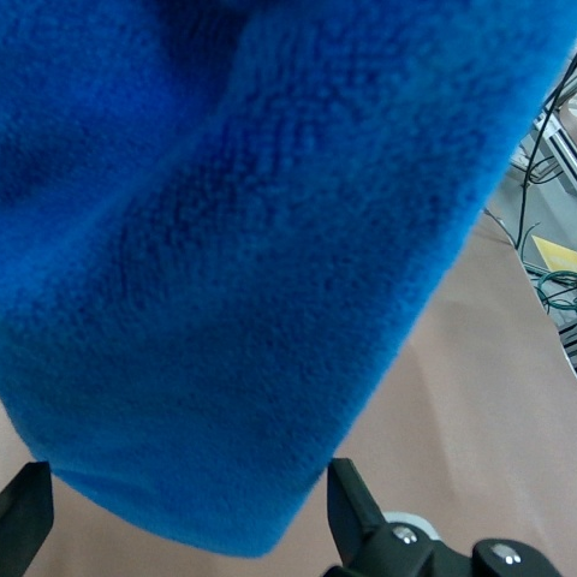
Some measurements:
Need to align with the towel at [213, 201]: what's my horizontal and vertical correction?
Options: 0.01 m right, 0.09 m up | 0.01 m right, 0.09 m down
0.01 m right, 0.09 m up
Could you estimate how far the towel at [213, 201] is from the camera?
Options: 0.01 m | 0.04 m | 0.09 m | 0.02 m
0.09 m
